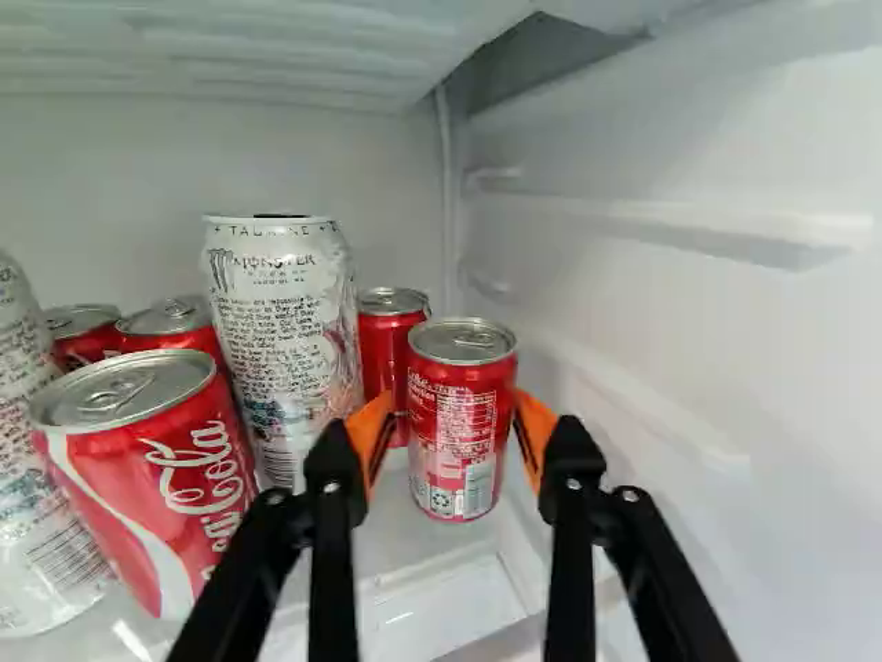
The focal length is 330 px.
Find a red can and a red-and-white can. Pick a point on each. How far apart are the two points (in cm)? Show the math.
Red can: pixel (390, 327), depth ≈ 18.2 cm
Red-and-white can: pixel (463, 359), depth ≈ 14.8 cm
Difference across the image ≈ 4.3 cm
Depth difference = 18.2 − 14.8 = 3.4 cm
Straight-line distance = √(difference across the image² + depth difference²) = √(4.3² + 3.4²) = 5.5 cm
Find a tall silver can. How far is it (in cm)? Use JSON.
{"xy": [280, 269], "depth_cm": 12.1}
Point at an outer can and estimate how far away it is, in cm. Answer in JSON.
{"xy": [139, 437], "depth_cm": 10.3}
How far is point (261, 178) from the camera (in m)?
0.273
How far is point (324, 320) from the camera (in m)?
0.135
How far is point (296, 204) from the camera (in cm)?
29.0
